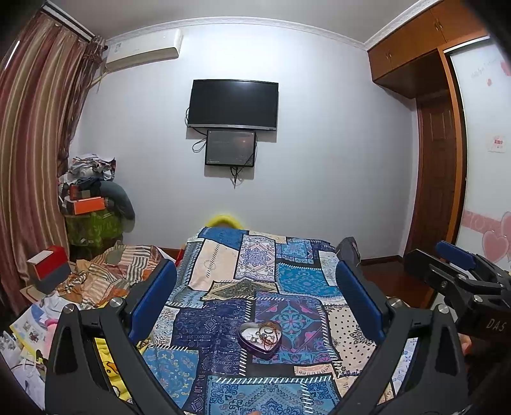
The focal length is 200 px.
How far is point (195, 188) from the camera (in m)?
1.618
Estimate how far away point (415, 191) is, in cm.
173.8
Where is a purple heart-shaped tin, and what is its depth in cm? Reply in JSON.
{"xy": [259, 339], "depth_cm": 35.7}
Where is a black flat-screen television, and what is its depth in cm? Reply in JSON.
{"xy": [232, 105], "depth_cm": 144.3}
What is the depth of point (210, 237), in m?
0.908
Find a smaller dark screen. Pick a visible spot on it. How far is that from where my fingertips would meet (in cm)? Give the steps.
Where the fingertips would meet: pixel (256, 256), depth ≈ 13.1 cm
Smaller dark screen: pixel (231, 147), depth ≈ 150.3 cm
Forward = object depth - fingertip depth = 150.3 - 13.1 = 137.2 cm
Right of the fingertips ≈ -20.1 cm
Down from the fingertips ≈ -49.3 cm
Total distance = sqrt(forward^2 + right^2 + down^2) = sqrt(137.2^2 + (-20.1)^2 + (-49.3)^2) = 147.2 cm
